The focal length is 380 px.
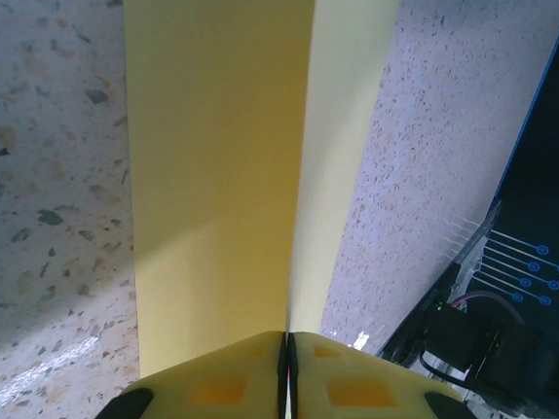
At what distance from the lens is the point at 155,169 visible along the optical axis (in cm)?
8.9

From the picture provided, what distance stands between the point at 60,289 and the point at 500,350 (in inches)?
16.81

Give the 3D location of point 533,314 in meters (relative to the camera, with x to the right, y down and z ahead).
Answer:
(0.471, 0.195, 0.691)

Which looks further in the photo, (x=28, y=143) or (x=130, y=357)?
(x=130, y=357)

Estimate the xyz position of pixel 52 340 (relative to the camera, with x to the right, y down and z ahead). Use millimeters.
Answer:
(-54, 31, 89)

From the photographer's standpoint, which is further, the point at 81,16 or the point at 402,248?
the point at 402,248

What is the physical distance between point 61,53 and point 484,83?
0.300 m

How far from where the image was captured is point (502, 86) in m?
0.332

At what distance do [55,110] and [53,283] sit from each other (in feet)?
0.125

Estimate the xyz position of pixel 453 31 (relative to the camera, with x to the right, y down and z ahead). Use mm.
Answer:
(93, -95, 200)

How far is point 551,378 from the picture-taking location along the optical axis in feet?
1.178

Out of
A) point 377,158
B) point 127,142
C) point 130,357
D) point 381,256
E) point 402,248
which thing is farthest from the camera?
point 402,248

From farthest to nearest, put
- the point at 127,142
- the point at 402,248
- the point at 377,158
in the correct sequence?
the point at 402,248
the point at 377,158
the point at 127,142

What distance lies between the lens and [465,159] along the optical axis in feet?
1.106

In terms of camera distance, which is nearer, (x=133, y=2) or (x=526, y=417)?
(x=133, y=2)

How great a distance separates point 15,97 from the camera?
65mm

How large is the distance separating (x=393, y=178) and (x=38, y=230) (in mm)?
183

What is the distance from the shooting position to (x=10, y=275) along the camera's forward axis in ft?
0.249

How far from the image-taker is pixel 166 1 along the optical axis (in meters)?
0.072

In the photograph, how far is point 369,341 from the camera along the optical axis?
326 millimetres

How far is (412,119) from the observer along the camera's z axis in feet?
0.670

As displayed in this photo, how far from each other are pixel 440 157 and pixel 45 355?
10.32 inches

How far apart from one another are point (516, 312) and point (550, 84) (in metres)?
0.416
